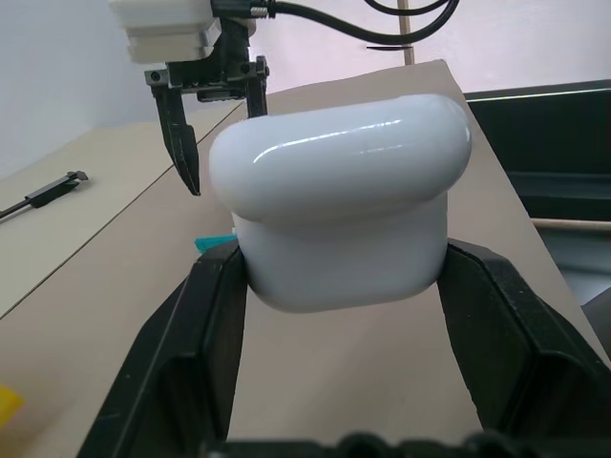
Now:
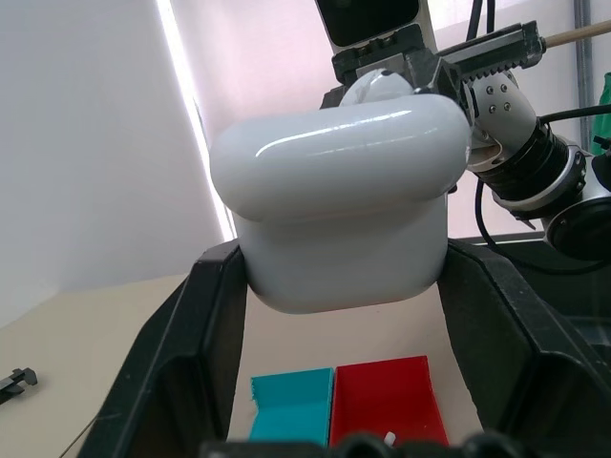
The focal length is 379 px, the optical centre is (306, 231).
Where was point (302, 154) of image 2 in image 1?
moved
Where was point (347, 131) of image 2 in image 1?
moved
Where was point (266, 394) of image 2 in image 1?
hidden
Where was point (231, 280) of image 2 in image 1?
on the gripper
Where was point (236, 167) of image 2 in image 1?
moved
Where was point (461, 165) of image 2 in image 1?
on the gripper
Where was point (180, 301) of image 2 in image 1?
on the gripper
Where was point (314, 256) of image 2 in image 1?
moved
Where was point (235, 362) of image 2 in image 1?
on the gripper
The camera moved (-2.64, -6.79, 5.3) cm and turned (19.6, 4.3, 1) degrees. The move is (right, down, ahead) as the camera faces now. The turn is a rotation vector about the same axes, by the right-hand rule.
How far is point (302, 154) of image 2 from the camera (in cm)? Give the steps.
In image 1: it moved, so can't triangulate
Estimated depth ≈ 7.0 cm
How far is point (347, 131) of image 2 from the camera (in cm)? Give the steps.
In image 1: it moved, so can't triangulate
Estimated depth ≈ 7.0 cm
